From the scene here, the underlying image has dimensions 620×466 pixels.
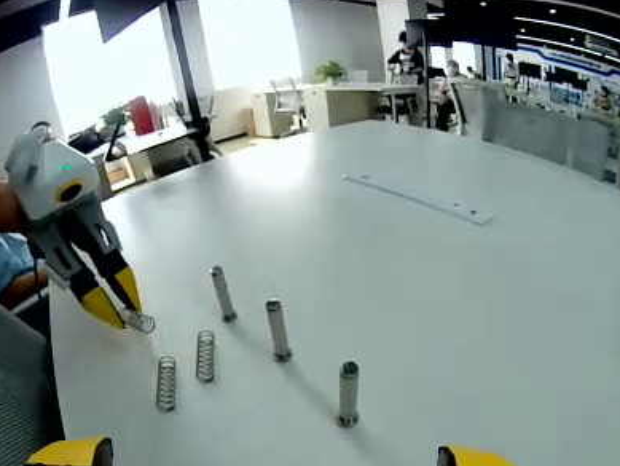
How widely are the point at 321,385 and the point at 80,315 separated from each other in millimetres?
315

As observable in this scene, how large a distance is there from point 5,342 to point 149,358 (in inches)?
6.84

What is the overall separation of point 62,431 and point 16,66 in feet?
15.10

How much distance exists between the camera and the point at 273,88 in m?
4.68

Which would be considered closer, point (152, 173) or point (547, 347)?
point (547, 347)

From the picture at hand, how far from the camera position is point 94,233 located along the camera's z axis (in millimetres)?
275

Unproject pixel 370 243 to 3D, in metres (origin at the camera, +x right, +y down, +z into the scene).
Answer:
(0.079, 0.012, 0.436)

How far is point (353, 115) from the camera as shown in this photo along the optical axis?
4.14 m

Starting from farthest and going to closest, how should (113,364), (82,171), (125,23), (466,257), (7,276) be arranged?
(125,23) → (7,276) → (466,257) → (113,364) → (82,171)

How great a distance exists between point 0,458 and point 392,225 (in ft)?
1.72

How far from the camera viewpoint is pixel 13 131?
278.4 cm

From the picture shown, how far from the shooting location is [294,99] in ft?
14.65

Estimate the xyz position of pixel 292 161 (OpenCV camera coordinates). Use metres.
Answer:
(-0.039, -0.173, 0.812)

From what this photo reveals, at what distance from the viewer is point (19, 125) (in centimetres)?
281.6

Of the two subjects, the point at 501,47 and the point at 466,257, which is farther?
the point at 501,47

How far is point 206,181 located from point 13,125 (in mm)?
4033

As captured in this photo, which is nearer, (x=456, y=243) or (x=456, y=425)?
(x=456, y=425)

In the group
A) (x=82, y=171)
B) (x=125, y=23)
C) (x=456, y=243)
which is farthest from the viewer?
(x=125, y=23)

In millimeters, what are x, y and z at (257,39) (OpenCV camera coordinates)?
(-679, -2970, 4485)

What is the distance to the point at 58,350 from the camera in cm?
28.7

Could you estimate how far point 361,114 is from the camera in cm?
419.8

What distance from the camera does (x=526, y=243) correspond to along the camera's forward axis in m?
0.42

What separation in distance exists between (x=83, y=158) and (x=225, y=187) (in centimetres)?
45.6
